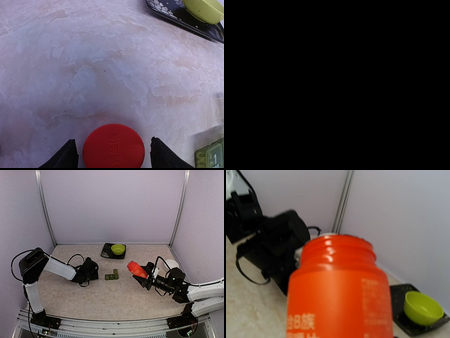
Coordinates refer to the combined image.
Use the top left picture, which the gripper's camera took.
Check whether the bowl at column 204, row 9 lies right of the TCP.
Yes.

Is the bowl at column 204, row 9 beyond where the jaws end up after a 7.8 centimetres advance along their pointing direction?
Yes.

